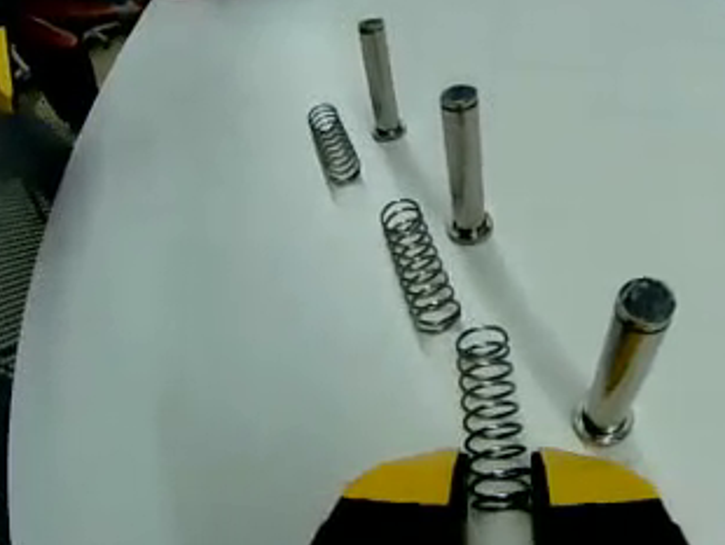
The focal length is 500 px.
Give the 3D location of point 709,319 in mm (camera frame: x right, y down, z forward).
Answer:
(110, 18, 130)

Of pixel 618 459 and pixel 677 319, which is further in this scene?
pixel 677 319

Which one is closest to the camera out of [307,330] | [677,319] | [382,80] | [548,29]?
[677,319]

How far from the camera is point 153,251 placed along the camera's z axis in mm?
215

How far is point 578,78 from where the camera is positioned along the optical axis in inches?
9.41

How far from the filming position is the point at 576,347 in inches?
5.48

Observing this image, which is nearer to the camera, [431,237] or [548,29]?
[431,237]

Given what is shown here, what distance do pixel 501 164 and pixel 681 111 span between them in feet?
0.353

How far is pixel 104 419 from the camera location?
16.1 centimetres

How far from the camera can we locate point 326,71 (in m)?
0.299

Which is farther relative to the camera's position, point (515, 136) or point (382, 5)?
point (382, 5)

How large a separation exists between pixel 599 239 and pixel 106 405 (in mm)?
195

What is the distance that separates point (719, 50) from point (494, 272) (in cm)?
25.0

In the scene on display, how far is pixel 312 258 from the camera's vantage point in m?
0.190

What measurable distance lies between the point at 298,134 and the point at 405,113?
0.190 feet

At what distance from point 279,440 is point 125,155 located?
0.745 feet

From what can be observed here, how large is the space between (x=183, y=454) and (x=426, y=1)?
369mm

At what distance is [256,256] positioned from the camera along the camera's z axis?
0.646 ft

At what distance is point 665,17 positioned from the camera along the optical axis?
0.928 feet

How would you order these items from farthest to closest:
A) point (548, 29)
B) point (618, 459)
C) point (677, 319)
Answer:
point (548, 29) → point (677, 319) → point (618, 459)

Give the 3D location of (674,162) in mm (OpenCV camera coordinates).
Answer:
(135, -47, 180)

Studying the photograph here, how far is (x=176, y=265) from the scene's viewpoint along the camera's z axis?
0.673 feet

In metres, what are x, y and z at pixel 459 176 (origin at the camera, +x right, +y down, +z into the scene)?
(0.031, -0.031, 0.157)
